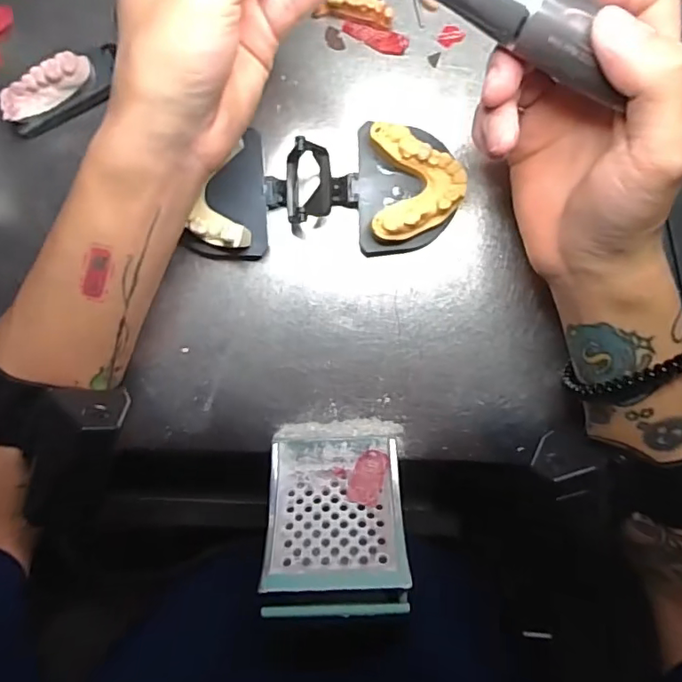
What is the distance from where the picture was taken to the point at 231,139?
243mm

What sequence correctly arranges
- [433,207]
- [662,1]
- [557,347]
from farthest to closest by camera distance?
[557,347]
[433,207]
[662,1]

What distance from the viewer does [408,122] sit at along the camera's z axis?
308 mm

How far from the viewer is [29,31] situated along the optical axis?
0.319 meters

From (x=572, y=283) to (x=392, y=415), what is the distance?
0.131 m

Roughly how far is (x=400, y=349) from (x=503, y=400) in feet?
0.229

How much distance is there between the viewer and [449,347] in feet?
1.035

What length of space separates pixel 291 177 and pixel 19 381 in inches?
6.76

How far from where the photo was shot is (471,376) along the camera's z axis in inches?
12.49

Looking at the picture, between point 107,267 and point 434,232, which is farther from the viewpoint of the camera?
point 434,232

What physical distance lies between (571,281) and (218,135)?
17.5 centimetres

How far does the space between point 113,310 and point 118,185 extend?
60 mm

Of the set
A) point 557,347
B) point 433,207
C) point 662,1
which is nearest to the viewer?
point 662,1

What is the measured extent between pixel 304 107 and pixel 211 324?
0.141 m

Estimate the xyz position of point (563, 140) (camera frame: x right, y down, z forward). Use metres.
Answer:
(0.102, -0.092, 0.236)

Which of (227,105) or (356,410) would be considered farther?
(356,410)

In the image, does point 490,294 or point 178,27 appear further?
point 490,294

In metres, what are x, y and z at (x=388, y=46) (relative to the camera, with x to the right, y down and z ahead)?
(0.028, -0.174, 0.306)

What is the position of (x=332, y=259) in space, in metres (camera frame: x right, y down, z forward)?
(-0.006, -0.059, 0.380)

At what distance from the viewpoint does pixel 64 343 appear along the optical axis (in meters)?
0.246

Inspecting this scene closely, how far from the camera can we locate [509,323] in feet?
1.029

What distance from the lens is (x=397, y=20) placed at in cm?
30.5

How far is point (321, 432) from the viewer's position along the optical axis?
0.320 m
